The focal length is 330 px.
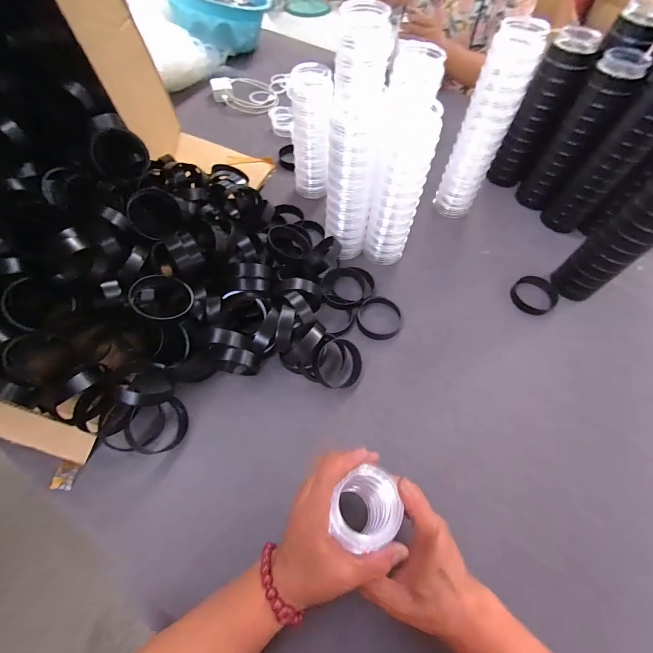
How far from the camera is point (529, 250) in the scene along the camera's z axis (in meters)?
0.603

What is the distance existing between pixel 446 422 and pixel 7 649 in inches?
51.34

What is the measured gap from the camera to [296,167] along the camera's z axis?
62.1cm

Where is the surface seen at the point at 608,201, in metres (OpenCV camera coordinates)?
(0.483, -0.215, 0.555)

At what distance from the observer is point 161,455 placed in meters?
0.408

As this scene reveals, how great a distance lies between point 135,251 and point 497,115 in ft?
1.843

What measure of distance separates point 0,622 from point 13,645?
7.1 cm

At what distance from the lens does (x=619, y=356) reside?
479 millimetres

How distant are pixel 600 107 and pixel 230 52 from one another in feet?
2.914

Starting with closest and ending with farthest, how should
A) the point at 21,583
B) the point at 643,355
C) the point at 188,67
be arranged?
the point at 643,355, the point at 188,67, the point at 21,583

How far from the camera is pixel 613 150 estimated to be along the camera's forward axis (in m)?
0.495

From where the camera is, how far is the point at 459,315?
51.7 cm

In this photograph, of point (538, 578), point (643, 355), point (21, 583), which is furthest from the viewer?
point (21, 583)

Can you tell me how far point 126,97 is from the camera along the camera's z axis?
0.474 metres

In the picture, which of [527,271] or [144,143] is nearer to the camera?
[144,143]

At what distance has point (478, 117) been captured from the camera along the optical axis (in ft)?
1.648

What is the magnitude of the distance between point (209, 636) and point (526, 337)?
20.85 inches

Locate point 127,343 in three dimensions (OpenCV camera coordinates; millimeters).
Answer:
(-259, 22, 428)

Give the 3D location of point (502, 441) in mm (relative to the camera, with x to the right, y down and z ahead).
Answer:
(231, 151, 431)

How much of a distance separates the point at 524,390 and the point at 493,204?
1.319 ft

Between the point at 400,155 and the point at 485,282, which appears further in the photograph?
the point at 485,282

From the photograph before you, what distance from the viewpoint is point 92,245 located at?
391 millimetres

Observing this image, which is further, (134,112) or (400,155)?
(134,112)
